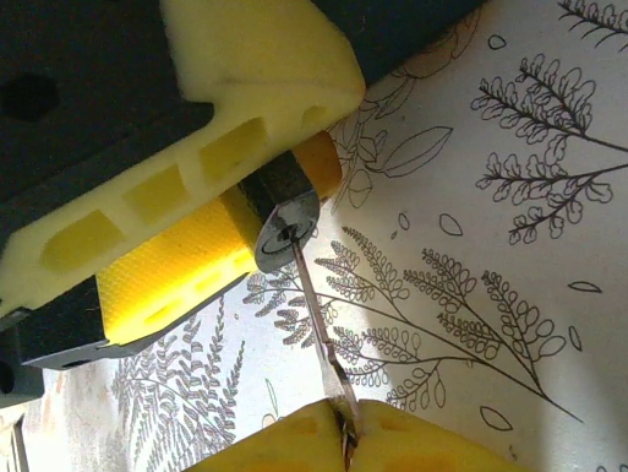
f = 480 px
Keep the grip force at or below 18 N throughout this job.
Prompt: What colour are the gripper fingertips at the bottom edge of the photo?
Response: The fingertips are yellow.

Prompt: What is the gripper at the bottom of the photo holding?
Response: A thin metal strip, like a key

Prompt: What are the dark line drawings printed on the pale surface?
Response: Leafy plants

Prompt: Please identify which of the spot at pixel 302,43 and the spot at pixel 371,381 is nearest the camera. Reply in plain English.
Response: That's the spot at pixel 302,43.

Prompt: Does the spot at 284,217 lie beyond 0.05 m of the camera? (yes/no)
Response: Yes.

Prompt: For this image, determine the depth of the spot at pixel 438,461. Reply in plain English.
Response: Estimated at 0.068 m.

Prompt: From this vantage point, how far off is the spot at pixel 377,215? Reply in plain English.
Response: Maybe 0.114 m.

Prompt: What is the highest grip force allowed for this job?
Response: 18 N

